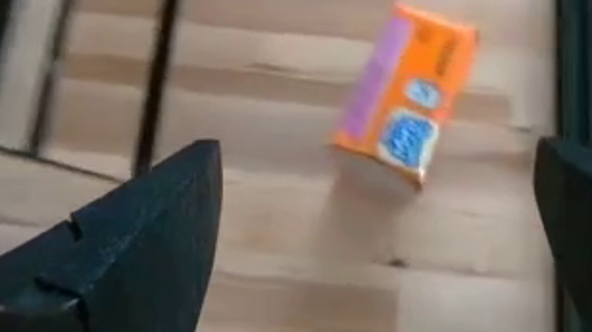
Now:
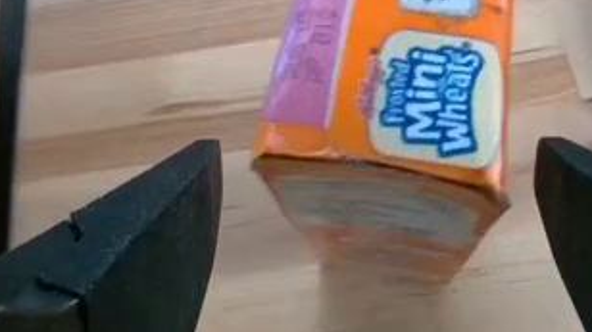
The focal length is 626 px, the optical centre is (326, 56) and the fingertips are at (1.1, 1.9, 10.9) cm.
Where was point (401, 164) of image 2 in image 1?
[386, 163]
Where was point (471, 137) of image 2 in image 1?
[417, 161]
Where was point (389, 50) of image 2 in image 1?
[394, 114]
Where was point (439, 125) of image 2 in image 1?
[406, 152]
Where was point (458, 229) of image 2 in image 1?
[406, 192]
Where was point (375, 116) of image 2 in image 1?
[382, 141]
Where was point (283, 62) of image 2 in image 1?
[348, 105]
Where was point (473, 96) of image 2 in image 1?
[423, 145]
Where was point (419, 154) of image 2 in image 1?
[395, 161]
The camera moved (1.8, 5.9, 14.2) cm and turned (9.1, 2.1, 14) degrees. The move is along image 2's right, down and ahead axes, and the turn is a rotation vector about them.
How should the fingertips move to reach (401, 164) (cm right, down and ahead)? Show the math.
Same point in image 1: (386, 163)
Lens distortion: small
Corrected for the turn = (386, 163) rotated by (-9.1, -2.1, -14) degrees = (402, 252)
Shift in y = 252 - 164 = 88 px
Pixels from centre = 252 - 56 = 196 px
Depth = (focal length × move down - pixels from centre × move ahead) / shift = (626 × 5.9 - 196 × 14.2) / 88 = (3693.4 - 2783.2) / 88 = 910.2 / 88 = 10.3 cm
Right of the camera = (x - centre x) × depth / focal length = (401 - 326) × 10.3 / 626 = 1.2 cm
Down from the camera = (y - centre y) × depth / focal length = (164 - 56) × 10.3 / 626 = 1.8 cm
Offset = (right, down, depth) - fingertips = (1.2, 1.8, 10.3) - (1.1, 1.9, 10.9) = (0.1, -0.1, -0.6) cm
If I closed now, would that point be between the fingertips? yes
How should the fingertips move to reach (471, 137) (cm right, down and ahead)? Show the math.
Same point in image 1: (417, 161)
Lens distortion: small
Corrected for the turn = (417, 161) rotated by (-9.1, -2.1, -14) degrees = (433, 241)
Shift in y = 241 - 137 = 104 px
Pixels from centre = 241 - 56 = 185 px
Depth = (focal length × move down - pixels from centre × move ahead) / shift = (626 × 5.9 - 185 × 14.2) / 104 = (3693.4 - 2627) / 104 = 1066.4 / 104 = 10.3 cm
Right of the camera = (x - centre x) × depth / focal length = (471 - 326) × 10.3 / 626 = 2.4 cm
Down from the camera = (y - centre y) × depth / focal length = (137 - 56) × 10.3 / 626 = 1.3 cm
Offset = (right, down, depth) - fingertips = (2.4, 1.3, 10.3) - (1.1, 1.9, 10.9) = (1.3, -0.6, -0.6) cm
If I closed now, would that point be between the fingertips? yes
